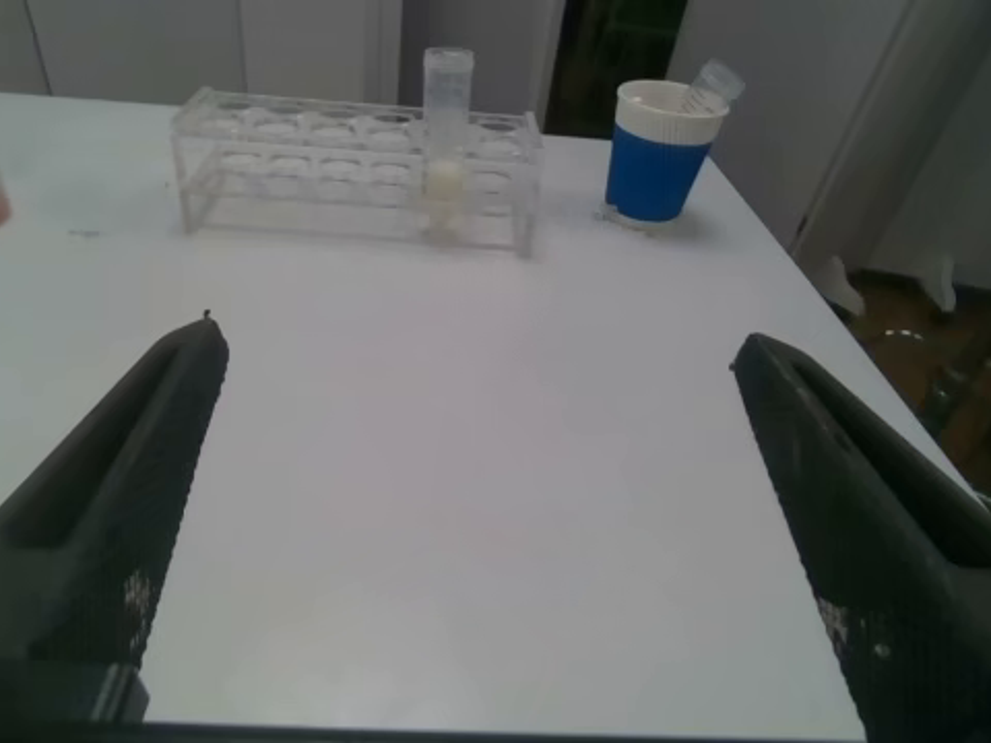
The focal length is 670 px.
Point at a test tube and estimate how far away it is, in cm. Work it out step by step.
Pixel: (451, 62)
Opposite edges: (449, 48), (449, 225)
Size in the image = 225 - 48 = 177 px
Actual size ≈ 11.0 cm
Depth = focal length * actual size / size in the image = 670 * 11.0 / 177 = 41.6 cm
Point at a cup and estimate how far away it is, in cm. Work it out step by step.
Pixel: (665, 135)
Opposite edges: (658, 224), (675, 82)
Size in the image = sqrt((675 - 658)^2 + (224 - 82)^2) = 143 px
Actual size ≈ 10.3 cm
Depth = focal length * actual size / size in the image = 670 * 10.3 / 143 = 48.3 cm
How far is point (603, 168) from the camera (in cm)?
58.8
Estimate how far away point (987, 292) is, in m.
1.77
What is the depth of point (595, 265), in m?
0.46
